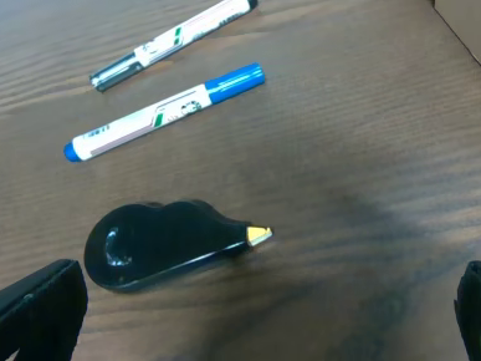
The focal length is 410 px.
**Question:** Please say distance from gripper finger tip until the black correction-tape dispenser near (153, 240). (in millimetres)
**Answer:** 124 mm

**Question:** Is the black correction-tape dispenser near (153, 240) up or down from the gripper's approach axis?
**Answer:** down

